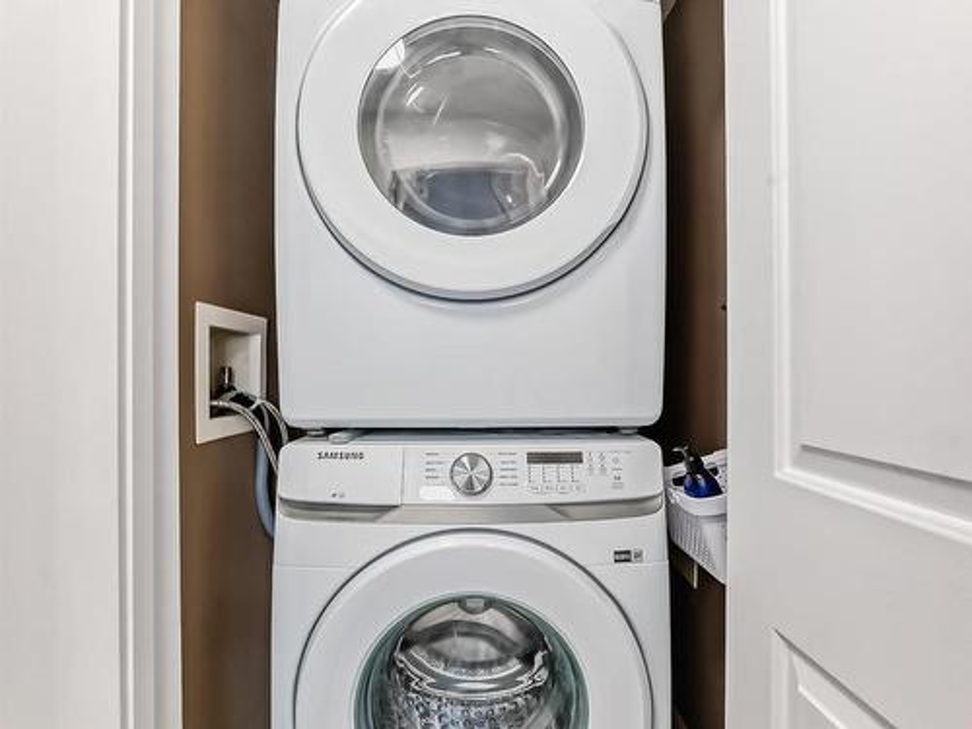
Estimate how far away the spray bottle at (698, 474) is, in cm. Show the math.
Edge pixels: (689, 446), (689, 496)
Real size ≈ 7.8 cm
Apparent size = 496 − 446 = 50 px
Focal length ≈ 580 px
Distance = focal length × real size / apparent size = 580 × 7.8 / 50 = 90.5 cm
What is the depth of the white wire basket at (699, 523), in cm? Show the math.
Edge pixels: (719, 450), (719, 582)
Real size ≈ 20.1 cm
Apparent size = 582 − 450 = 132 px
Distance = focal length × real size / apparent size = 580 × 20.1 / 132 = 88.3 cm
